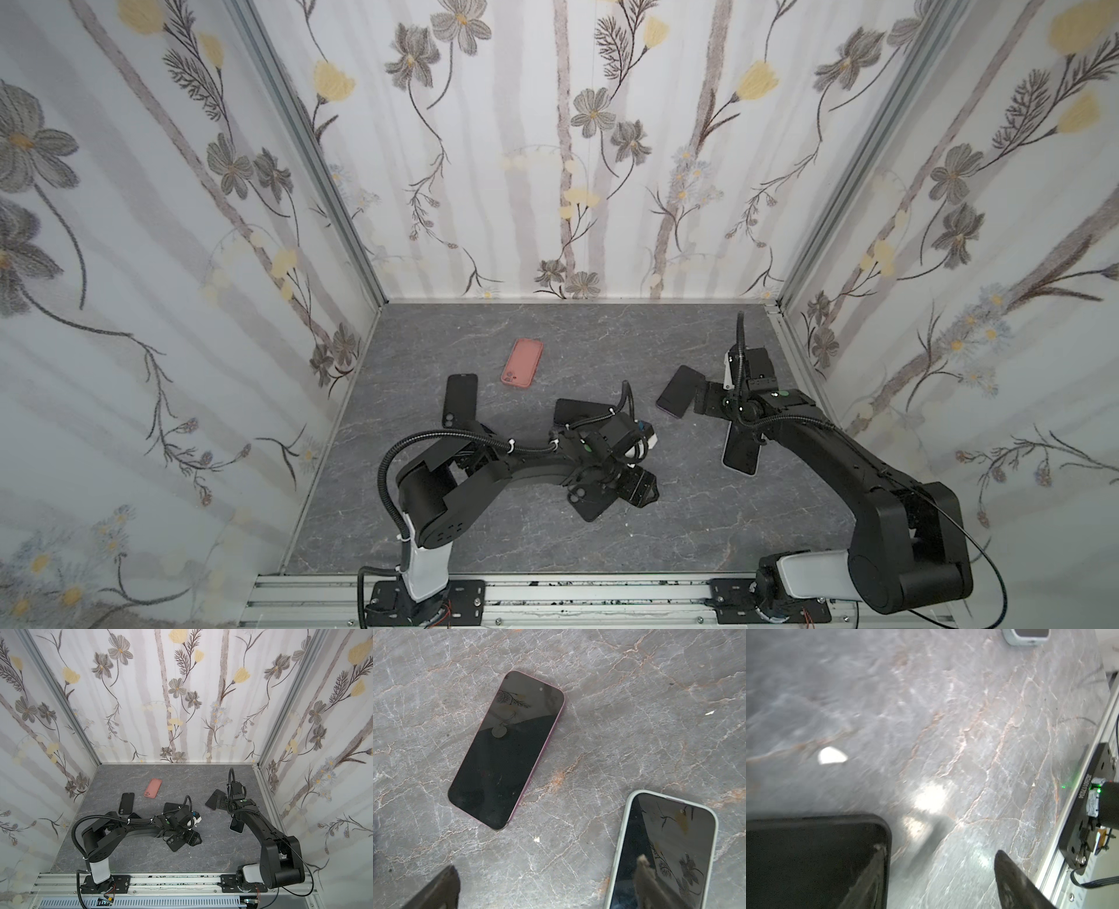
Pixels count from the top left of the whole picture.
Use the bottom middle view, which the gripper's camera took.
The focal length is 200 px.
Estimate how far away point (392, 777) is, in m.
0.22
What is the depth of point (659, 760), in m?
0.19
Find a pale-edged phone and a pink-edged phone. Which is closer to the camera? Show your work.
Pale-edged phone: pixel (682, 833), depth ≈ 17.4 cm
Pink-edged phone: pixel (507, 750), depth ≈ 20.2 cm
Compare the depths: 17.4 < 20.2
Answer: pale-edged phone
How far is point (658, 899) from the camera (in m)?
0.07
